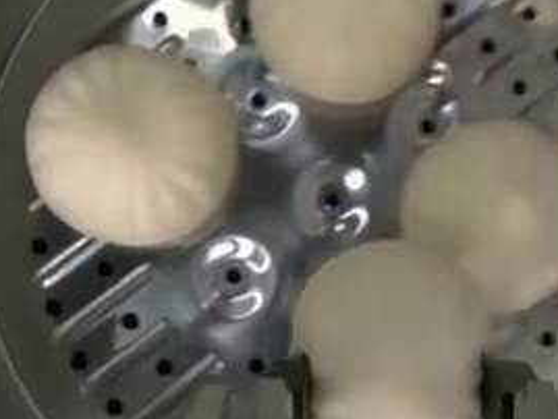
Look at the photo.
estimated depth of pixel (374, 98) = 0.28 meters
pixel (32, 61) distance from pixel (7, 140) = 0.03 meters
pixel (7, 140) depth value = 0.29 meters
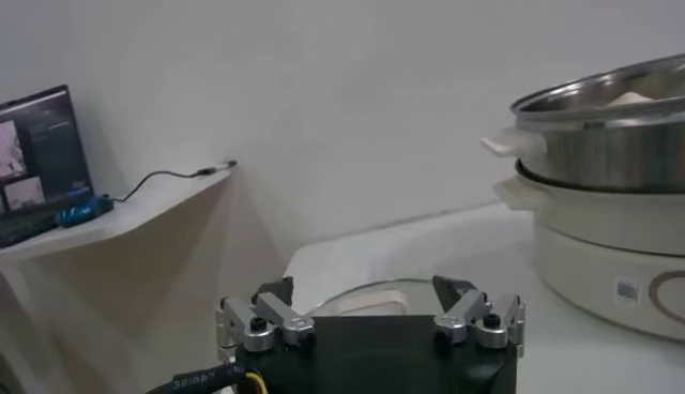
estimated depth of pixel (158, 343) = 0.95 meters
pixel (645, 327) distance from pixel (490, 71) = 0.50 meters
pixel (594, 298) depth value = 0.35 meters
